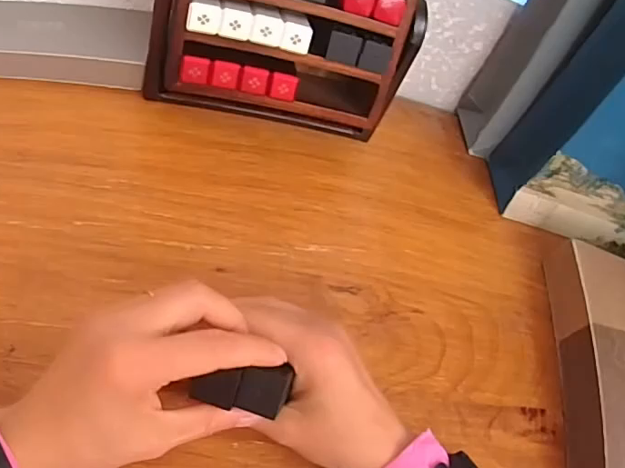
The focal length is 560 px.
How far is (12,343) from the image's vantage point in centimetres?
28.9

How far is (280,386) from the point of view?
279 millimetres

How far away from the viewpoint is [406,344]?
1.283 ft

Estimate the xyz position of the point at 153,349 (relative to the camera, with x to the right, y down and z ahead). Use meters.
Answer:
(-0.068, 0.050, 0.231)

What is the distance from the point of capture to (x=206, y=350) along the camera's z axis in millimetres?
244

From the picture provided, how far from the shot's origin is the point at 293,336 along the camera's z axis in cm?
28.6

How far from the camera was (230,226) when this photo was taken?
388 millimetres

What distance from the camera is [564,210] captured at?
1.638 ft

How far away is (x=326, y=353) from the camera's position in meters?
0.289

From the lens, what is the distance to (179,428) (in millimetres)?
253

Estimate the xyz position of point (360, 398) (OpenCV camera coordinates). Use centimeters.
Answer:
(2.8, 8.6, 29.4)
